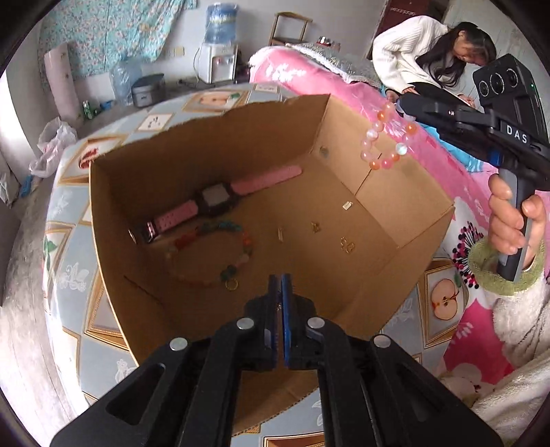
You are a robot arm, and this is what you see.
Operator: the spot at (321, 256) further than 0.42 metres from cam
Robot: No
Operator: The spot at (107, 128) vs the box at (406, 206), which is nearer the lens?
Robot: box at (406, 206)
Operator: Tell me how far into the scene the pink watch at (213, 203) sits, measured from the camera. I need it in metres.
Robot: 0.229
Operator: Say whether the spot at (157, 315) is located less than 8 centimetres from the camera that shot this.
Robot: No
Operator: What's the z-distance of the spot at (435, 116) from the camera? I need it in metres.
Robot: 0.099
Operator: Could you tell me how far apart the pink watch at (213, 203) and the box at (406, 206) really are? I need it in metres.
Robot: 0.233
